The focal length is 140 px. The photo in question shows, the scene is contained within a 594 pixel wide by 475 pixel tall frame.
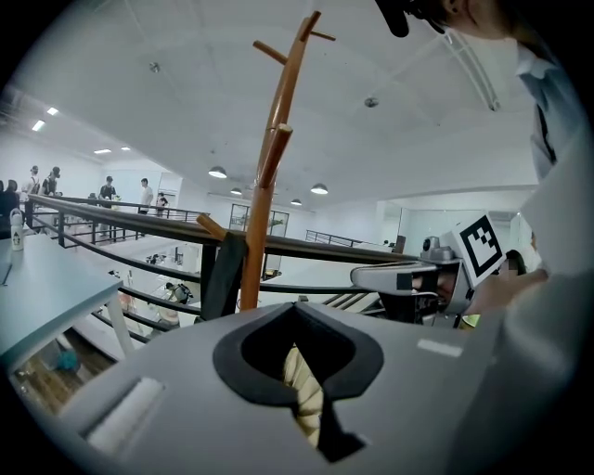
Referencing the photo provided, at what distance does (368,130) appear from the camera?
2.36 meters

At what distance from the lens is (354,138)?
105.84 inches

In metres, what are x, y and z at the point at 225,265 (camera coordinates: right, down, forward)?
(-0.103, 0.043, 0.189)

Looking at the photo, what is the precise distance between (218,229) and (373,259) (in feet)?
2.35

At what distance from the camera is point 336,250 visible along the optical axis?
2.029 feet

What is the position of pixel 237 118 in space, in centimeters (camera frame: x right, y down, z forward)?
(-131.0, -262.4, 242.4)

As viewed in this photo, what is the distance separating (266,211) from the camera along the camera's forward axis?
0.20 m

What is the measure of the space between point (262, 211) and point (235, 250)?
70 millimetres

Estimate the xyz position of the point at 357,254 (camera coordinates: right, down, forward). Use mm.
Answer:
(297, 88, 645)

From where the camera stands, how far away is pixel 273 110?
18.0cm

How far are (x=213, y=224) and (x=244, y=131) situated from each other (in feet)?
12.78

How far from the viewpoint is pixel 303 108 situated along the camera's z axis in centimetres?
219.3

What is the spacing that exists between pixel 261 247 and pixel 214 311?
0.12 m

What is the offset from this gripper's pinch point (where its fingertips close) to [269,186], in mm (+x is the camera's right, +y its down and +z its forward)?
(-47, -126, 85)

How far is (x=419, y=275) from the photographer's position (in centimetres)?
12.7

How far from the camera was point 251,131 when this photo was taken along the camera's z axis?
290.6cm

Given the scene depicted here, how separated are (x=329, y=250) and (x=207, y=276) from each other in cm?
53.2

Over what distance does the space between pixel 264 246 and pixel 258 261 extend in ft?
0.08

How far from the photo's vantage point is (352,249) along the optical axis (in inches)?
25.54
